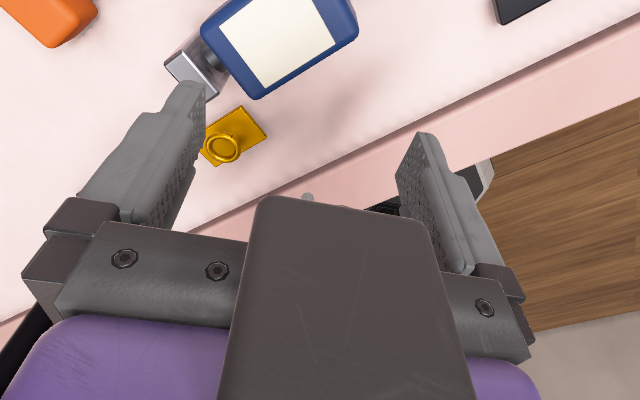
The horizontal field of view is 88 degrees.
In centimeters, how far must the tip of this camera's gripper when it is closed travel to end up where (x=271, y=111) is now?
17.1

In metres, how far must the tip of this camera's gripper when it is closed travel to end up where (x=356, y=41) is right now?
0.154

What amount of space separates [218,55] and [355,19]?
0.233 feet

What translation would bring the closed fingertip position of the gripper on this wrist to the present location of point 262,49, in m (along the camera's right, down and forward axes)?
(-0.024, -0.044, 0.010)

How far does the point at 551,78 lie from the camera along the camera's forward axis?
272 millimetres

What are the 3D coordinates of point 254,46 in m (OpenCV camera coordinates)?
(-0.032, -0.076, 0.164)

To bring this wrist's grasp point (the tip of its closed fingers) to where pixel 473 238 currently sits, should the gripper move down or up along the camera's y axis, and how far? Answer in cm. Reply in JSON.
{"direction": "down", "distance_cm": 4.3}

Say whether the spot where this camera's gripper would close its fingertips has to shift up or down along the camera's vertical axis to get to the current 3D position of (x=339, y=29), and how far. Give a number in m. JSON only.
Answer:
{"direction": "up", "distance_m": 0.051}

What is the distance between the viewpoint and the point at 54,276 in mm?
69

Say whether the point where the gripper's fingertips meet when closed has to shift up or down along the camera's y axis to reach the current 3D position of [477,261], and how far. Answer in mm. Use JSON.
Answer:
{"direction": "down", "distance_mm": 50}

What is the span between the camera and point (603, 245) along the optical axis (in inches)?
63.77

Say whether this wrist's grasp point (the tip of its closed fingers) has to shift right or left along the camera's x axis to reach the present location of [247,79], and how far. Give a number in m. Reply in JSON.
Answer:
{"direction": "left", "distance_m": 0.034}

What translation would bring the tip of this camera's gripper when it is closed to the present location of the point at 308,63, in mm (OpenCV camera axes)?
(-1, -40, 16)

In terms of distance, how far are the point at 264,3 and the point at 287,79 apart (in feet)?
0.122

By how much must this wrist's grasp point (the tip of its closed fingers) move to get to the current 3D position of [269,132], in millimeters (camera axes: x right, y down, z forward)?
(-45, -36, 173)

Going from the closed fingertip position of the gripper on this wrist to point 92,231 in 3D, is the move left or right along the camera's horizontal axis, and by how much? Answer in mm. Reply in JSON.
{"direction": "left", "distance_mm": 48}

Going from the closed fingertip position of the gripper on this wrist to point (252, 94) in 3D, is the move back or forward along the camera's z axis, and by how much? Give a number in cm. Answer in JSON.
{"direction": "forward", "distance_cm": 2.8}

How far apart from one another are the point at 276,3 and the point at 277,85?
40 mm

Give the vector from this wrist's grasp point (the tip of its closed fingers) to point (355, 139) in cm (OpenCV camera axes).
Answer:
(4.0, -3.0, 17.7)

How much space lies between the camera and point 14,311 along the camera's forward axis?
22.92 inches
